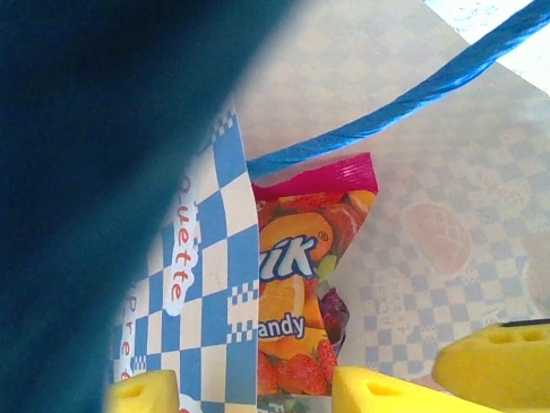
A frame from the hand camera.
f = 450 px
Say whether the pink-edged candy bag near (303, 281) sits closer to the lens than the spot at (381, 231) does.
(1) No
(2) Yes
2
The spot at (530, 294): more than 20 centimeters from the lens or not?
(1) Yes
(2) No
1
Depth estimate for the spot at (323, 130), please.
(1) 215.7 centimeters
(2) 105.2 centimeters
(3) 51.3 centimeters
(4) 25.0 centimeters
4
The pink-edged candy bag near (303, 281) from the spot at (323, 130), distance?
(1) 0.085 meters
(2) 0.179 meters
1
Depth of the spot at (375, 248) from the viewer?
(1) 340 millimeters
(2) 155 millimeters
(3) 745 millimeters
1
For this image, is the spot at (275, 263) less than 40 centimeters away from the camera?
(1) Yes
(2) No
1
